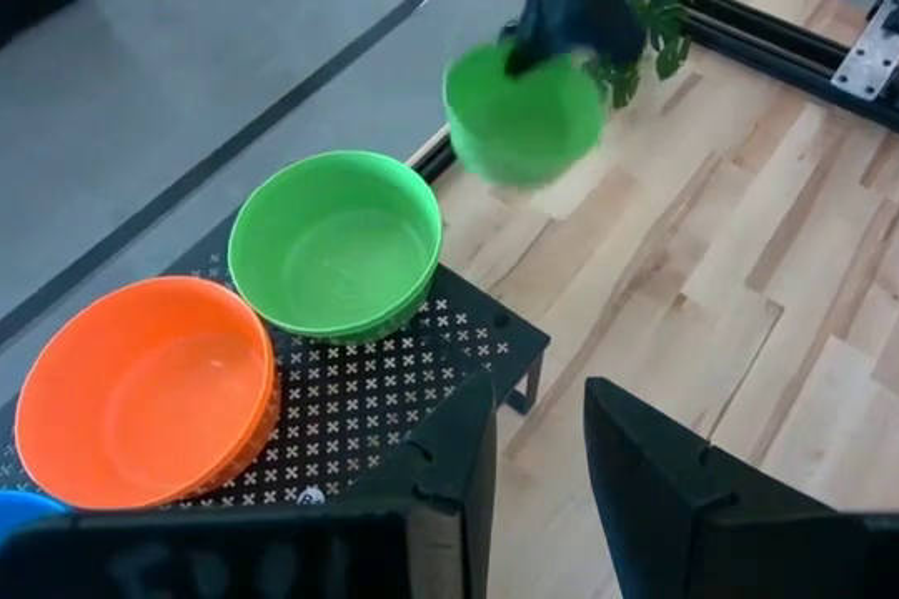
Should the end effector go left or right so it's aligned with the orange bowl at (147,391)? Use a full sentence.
To line up with the orange bowl at (147,391), the gripper must shift left.
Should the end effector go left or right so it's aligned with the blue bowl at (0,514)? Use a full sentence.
To line up with the blue bowl at (0,514), the gripper must shift left.
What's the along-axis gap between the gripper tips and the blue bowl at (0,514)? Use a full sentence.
In the gripper's forward direction, the gap from the tips to the blue bowl at (0,514) measures 9.4 cm.
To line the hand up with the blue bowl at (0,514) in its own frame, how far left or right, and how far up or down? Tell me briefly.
Move 23.1 cm left and 11.4 cm down.
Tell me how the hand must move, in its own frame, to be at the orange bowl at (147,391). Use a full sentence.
The gripper should go 20.8 cm left, 9.4 cm down and 17.0 cm forward.
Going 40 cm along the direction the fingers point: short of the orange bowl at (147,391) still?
No
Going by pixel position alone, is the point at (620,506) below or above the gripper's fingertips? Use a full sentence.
The point at (620,506) appears below the gripper's fingertips in the image.
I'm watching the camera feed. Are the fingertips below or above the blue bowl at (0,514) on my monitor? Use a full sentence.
In the frame, the fingertips are above the blue bowl at (0,514).
